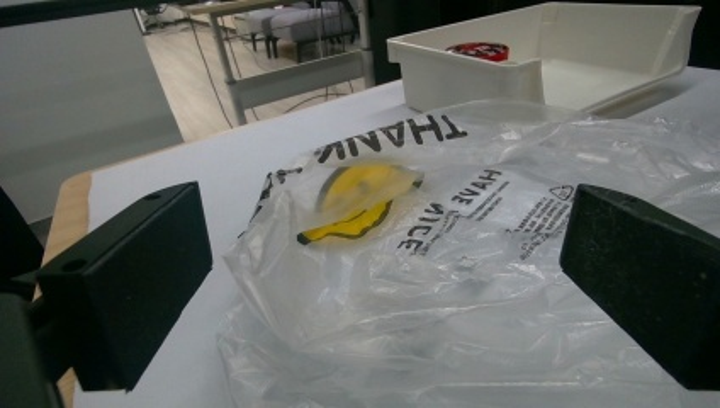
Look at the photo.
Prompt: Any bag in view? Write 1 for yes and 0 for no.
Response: 1

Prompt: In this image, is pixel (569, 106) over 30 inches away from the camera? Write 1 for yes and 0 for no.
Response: 0

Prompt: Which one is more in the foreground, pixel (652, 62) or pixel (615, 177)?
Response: That's pixel (615, 177).

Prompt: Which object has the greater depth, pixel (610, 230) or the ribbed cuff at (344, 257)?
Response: No ribbed cuff in view, so I can't say.

